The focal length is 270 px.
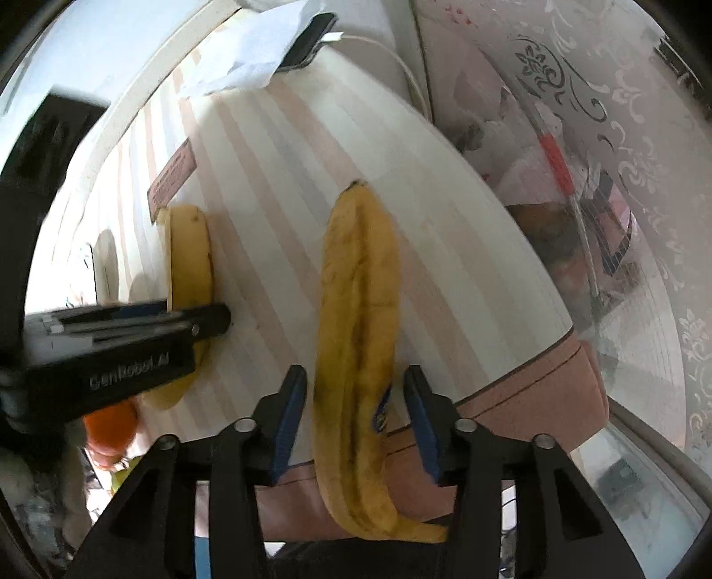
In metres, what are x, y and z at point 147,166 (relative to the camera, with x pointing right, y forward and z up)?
(-0.230, 0.213, 0.151)

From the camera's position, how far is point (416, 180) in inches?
5.07

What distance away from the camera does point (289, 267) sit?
0.153m

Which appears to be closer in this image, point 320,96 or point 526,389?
point 526,389

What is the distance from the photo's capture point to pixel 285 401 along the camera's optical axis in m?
0.092

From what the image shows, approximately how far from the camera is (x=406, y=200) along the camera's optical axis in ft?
0.429

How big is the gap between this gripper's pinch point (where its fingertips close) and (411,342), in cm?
3.2

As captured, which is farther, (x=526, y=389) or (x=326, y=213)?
(x=326, y=213)

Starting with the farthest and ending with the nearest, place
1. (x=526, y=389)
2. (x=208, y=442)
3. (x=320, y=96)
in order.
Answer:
(x=320, y=96) → (x=526, y=389) → (x=208, y=442)

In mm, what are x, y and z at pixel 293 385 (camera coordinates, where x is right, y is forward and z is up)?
(-24, 103, -32)

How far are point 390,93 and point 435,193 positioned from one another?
74mm

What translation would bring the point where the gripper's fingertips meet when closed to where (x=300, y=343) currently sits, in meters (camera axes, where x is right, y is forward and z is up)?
(-0.031, 0.022, 0.014)

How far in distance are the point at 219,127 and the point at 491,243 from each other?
0.218 meters

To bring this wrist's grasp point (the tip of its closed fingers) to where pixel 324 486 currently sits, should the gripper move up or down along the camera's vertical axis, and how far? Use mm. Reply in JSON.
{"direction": "down", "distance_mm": 52}

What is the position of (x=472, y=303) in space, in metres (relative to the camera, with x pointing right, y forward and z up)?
(0.056, 0.122, 0.000)

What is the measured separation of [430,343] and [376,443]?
0.054 meters

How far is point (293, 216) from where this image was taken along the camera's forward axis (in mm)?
151

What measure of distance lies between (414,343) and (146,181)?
0.304m

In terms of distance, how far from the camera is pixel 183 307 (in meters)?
0.144

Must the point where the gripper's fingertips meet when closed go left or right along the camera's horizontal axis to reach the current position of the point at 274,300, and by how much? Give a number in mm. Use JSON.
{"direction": "left", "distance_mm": 47}

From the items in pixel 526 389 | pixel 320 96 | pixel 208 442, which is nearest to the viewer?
pixel 208 442

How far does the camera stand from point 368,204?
12.4 cm

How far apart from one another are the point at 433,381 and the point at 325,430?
2.25 inches

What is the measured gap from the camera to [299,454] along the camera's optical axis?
0.504 feet

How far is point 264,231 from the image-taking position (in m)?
0.158

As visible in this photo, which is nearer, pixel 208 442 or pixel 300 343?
pixel 208 442

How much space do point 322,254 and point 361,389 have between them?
7.3cm
